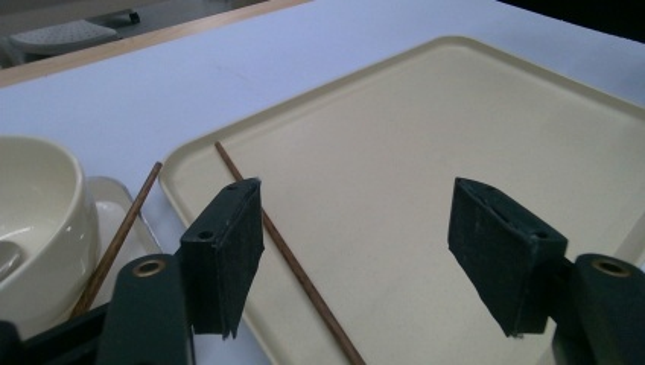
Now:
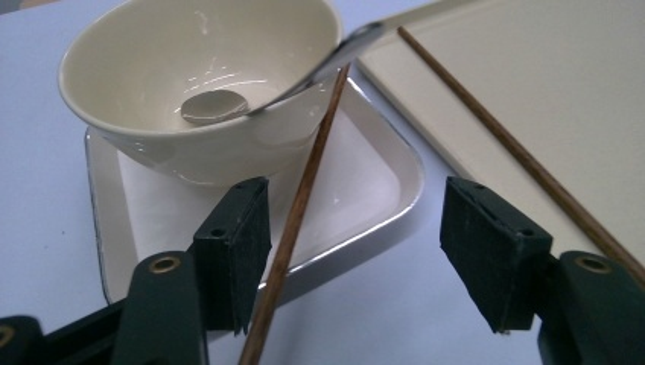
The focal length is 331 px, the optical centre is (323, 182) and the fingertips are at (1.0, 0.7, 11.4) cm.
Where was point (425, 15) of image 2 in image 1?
[243, 128]
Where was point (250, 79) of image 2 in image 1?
[16, 229]
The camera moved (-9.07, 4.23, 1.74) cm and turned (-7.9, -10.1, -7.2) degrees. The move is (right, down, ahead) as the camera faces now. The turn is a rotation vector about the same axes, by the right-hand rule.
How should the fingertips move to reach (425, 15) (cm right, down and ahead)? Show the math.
Same point in image 1: (243, 128)
Lens distortion: small
Corrected for the turn = (243, 128) rotated by (7.9, 10.1, 7.2) degrees = (311, 76)
Disparity in x = 311 - 425 = -114 px
Pixels from centre = 311 - 323 = -12 px
Depth = (focal length × move right - pixels from centre × move ahead) / disparity = (331 × (-9.07) - (-12) × 1.74) / (-114) = (-3002.17 - (-20.88)) / (-114) = -2981.29 / (-114) = 26.2 cm
Right of the camera = (x - centre x) × depth / focal length = (425 - 323) × 26.2 / 331 = 8.1 cm
Down from the camera = (y - centre y) × depth / focal length = (15 - 182) × 26.2 / 331 = -13.2 cm
Offset = (right, down, depth) - fingertips = (8.1, -13.2, 26.2) - (1.0, 0.7, 11.4) = (7.1, -13.9, 14.8) cm
Would the fingertips close on that exact spot? no
